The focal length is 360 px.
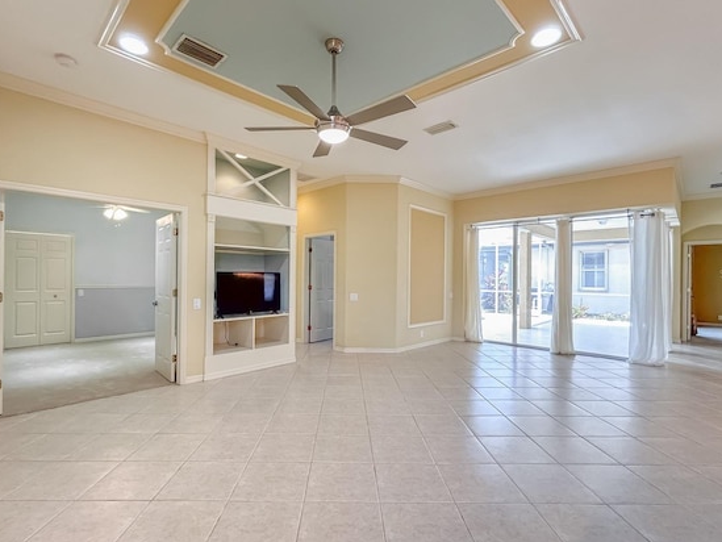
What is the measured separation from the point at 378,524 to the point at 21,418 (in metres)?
3.52

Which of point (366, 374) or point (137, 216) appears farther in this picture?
point (137, 216)

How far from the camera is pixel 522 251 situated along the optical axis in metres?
7.91

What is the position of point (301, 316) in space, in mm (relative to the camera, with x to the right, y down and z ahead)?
(-1238, 935, 7362)

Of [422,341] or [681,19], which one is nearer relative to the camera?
[681,19]

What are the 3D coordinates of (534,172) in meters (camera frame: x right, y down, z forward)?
(2.95, -1.67, 6.28)

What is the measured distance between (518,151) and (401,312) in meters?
3.21

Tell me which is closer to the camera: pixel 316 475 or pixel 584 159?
pixel 316 475

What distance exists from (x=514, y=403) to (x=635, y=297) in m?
3.52

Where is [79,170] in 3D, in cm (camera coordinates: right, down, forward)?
(-292, -104, 362)

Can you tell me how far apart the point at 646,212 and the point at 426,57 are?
4.94m

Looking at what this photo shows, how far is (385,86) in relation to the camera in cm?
337

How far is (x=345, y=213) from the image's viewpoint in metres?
6.52

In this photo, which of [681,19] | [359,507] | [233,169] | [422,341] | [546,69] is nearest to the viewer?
[359,507]

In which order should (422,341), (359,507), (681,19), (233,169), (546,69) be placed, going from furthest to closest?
(422,341) > (233,169) > (546,69) > (681,19) > (359,507)

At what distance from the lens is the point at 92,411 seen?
351cm

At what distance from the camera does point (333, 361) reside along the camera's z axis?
578cm

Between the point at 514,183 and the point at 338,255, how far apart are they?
11.9ft

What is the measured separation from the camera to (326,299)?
773 cm

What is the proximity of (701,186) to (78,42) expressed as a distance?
9.87 metres

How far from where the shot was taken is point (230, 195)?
4916mm

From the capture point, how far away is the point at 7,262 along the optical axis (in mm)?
6440

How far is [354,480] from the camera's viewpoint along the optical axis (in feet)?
7.93
